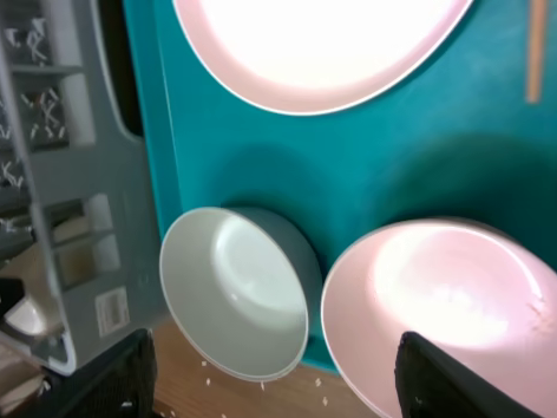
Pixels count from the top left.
Input: Which way to the white bowl at <238, 269> from the tool tip, left or right?
Output: From what I can see, left.
Input: Gripper aimed at the pinkish-white bowl at <433, 278>, within 5cm? Reply YES or NO.
Output: NO
Input: Is the pinkish-white bowl at <433, 278> still farther away than 5.6cm along the line the tool tip is pointing? Reply YES or NO.
Output: YES
Input: How far in the gripper's pointing direction does the white bowl at <238, 269> lie beyond the fingertips?
Output: Roughly 18.3cm ahead of the tips.
